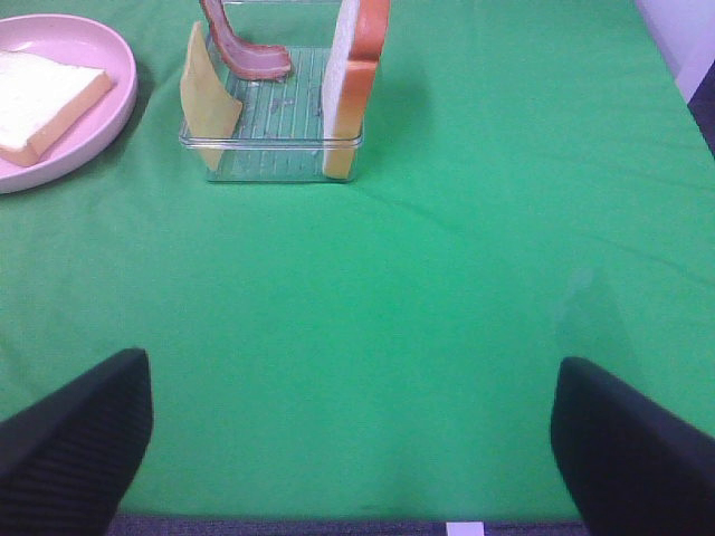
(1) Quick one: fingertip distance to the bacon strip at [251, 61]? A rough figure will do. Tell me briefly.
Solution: roughly 445 millimetres
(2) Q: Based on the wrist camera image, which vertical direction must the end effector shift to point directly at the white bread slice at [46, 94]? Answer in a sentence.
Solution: The answer is up.
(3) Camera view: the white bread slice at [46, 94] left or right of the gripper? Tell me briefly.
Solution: Left!
